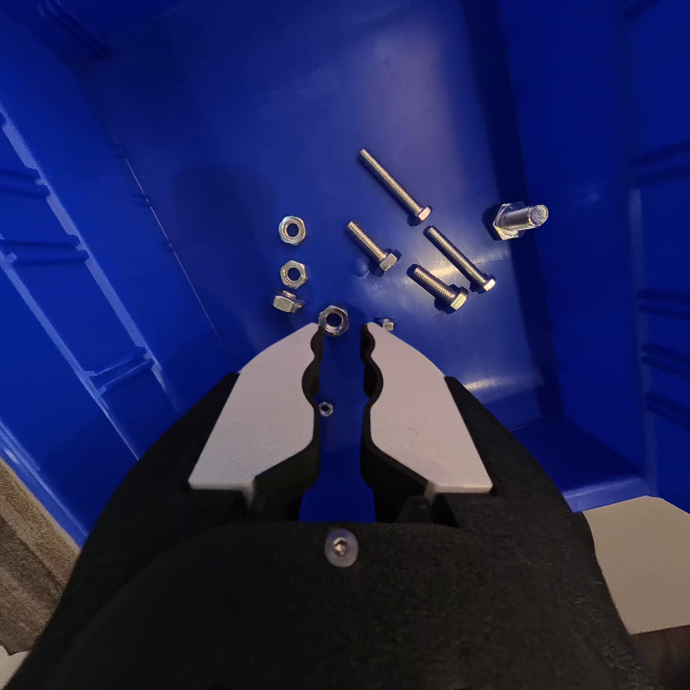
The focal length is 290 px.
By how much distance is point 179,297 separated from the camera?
0.150 metres

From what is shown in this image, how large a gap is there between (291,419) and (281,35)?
16.6 cm

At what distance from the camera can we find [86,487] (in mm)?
89

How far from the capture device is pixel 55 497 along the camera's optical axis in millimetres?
82

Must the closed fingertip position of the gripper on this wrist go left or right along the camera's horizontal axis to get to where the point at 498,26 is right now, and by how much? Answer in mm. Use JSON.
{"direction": "right", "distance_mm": 68}

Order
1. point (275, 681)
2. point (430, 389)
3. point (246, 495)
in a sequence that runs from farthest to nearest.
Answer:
1. point (430, 389)
2. point (246, 495)
3. point (275, 681)

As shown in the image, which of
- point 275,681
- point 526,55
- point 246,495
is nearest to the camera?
point 275,681

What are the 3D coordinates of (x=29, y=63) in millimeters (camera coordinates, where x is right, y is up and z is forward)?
(-121, 108, 111)

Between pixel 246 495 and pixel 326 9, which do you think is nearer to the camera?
pixel 246 495

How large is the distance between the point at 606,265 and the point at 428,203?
8.2 cm

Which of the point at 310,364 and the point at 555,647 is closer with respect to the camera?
the point at 555,647

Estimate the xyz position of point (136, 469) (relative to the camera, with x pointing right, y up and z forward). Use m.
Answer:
(-0.047, -0.028, 0.065)

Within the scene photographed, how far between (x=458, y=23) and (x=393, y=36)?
0.094 ft

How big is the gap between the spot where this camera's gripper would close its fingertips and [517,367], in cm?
11.1

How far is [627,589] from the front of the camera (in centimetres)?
23.2

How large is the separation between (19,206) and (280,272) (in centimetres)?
9.5

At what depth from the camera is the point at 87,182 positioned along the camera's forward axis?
0.390 feet

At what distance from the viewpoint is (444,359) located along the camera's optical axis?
17.4 cm

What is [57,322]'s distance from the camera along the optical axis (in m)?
0.094

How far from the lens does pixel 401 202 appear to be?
0.144m

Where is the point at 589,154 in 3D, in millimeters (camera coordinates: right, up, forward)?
(94, 73, 111)

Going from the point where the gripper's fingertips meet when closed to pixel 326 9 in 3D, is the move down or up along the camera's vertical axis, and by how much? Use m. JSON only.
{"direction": "up", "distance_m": 0.137}

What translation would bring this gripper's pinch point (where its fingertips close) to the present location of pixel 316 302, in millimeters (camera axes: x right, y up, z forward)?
(-15, 16, 20)

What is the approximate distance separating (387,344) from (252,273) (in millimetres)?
92

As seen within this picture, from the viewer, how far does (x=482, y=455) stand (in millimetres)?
70

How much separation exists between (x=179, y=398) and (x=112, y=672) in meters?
0.106

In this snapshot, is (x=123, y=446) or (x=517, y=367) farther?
(x=517, y=367)
